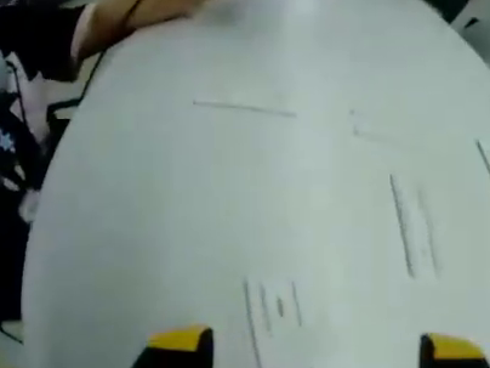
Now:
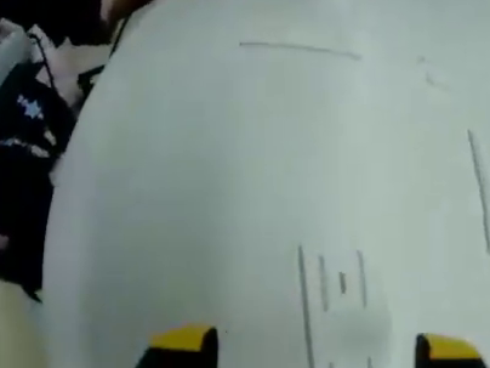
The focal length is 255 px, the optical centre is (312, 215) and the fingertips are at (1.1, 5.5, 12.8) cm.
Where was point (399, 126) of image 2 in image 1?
[326, 177]
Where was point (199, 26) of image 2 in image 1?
[159, 79]
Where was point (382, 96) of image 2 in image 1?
[312, 150]
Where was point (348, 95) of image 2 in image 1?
[283, 151]
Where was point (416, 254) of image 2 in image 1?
[342, 282]
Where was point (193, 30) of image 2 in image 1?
[154, 84]
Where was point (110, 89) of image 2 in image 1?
[81, 134]
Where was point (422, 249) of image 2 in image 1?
[348, 278]
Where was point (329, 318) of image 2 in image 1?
[273, 336]
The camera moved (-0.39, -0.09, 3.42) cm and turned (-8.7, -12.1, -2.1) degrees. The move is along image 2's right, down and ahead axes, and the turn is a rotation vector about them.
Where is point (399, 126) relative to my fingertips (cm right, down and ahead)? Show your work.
Same point in image 1: (326, 177)
Lens distortion: too large to triangulate
Depth ≈ 16.3 cm
Right of the camera ≈ 6.1 cm
Down from the camera ≈ -6.2 cm
Offset = (right, down, depth) − fingertips = (6.1, -6.2, 16.3) − (1.1, 5.5, 12.8) = (5.0, -11.7, 3.5) cm
Would closing now pinch that exact spot? no
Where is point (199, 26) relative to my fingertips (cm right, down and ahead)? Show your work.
Same point in image 1: (159, 79)
Lens distortion: too large to triangulate
Depth ≈ 16.3 cm
Right of the camera ≈ -10.1 cm
Down from the camera ≈ -16.8 cm
Offset = (right, down, depth) − fingertips = (-10.1, -16.8, 16.3) − (1.1, 5.5, 12.8) = (-11.2, -22.3, 3.5) cm
Would closing now pinch that exact spot? no
